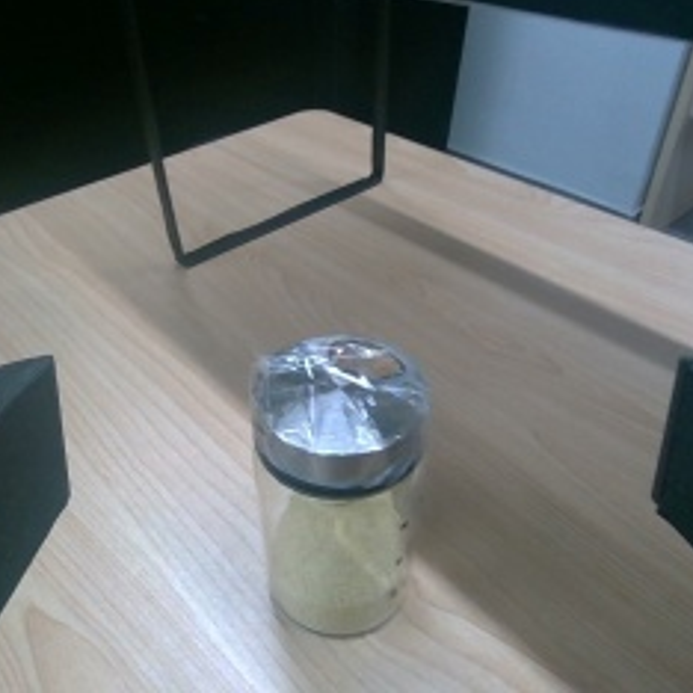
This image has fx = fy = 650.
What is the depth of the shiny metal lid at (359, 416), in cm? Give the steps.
Physical size ≈ 5.9 cm
Opposite edges: (256, 416), (424, 416)
Size in the image = 424 - 256 = 168 px
Depth = focal length · physical size / size in the image = 650 · 5.9 / 168 = 22.8 cm
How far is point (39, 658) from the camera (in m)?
0.283
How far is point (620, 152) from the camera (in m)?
1.549
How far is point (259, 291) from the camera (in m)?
0.513
